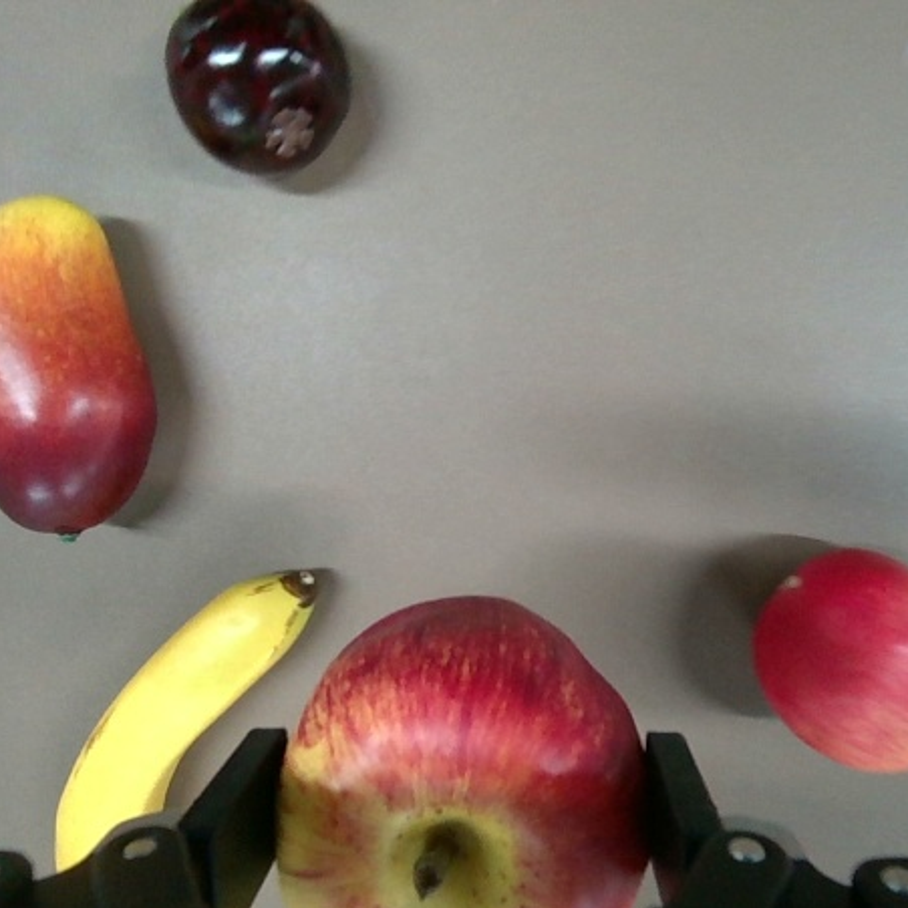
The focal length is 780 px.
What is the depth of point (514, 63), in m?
0.293
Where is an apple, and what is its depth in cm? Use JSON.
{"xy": [460, 788], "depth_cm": 12.7}
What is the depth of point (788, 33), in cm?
28.8
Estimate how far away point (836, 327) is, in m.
0.305
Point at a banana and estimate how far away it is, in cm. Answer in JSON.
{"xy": [184, 707], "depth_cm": 30.3}
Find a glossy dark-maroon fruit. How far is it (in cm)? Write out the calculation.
Location: (258, 79)
Endpoints: (170, 87), (349, 87)
Apparent size = 349 - 170 = 179 px
Real size ~ 5.8 cm
Distance from the camera = focal length * real size / apparent size = 780 * 5.8 / 179 = 25.3 cm
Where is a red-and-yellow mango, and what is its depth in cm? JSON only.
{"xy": [45, 363], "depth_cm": 26.5}
